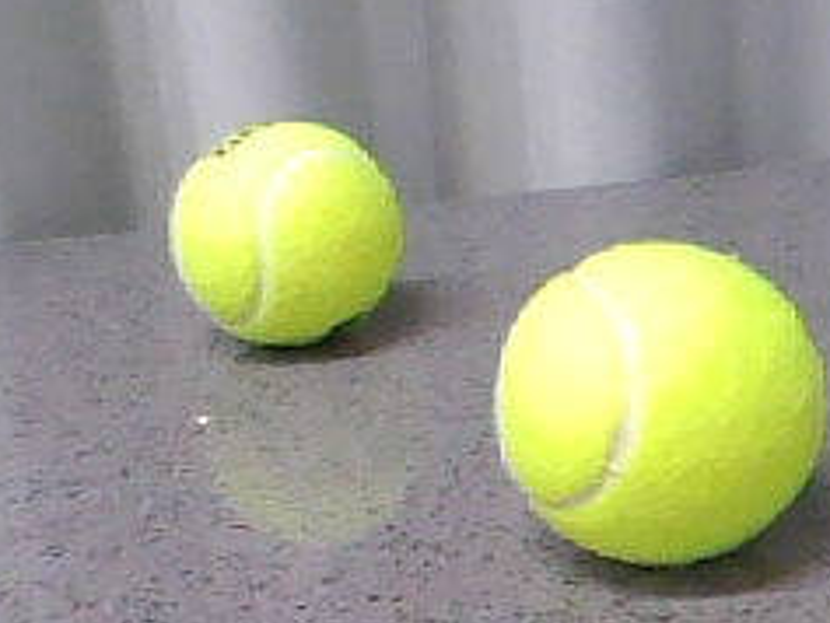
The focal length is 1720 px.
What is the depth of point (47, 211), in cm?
68.1
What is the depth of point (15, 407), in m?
0.489
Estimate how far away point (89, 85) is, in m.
0.678
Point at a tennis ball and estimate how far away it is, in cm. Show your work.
Location: (663, 369)
Endpoints: (495, 404), (824, 404)
Apparent span = 824 - 495 = 329 px
True span ≈ 6.5 cm
Depth = focal length · true span / apparent span = 1720 · 6.5 / 329 = 34.0 cm
